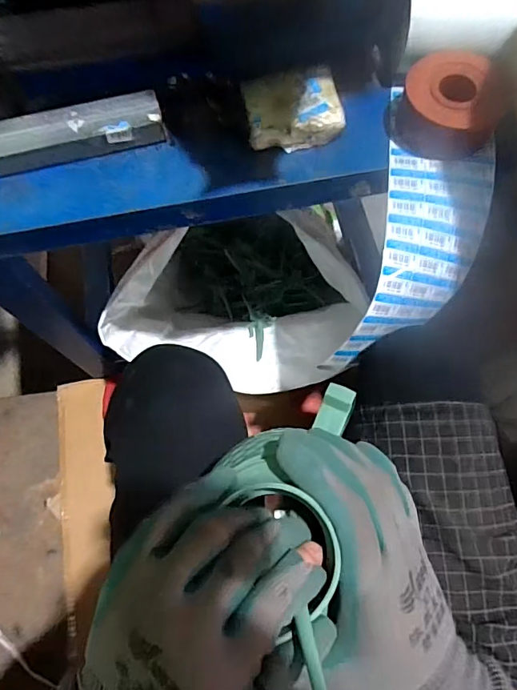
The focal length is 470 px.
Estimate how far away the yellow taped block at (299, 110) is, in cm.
49.3
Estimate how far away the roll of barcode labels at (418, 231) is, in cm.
49.1
